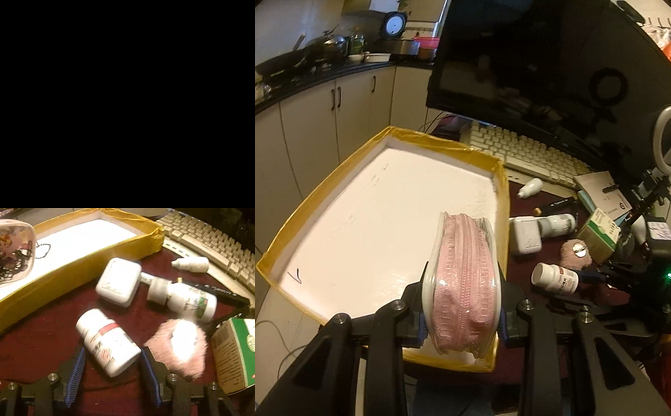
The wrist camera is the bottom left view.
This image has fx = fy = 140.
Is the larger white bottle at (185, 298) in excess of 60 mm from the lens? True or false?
true

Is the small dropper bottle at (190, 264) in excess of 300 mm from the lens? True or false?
false

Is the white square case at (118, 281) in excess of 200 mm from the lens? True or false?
false

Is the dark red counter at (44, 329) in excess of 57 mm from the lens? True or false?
true

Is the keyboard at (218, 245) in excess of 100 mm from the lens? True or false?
true

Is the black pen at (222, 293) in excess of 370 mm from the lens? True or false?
false

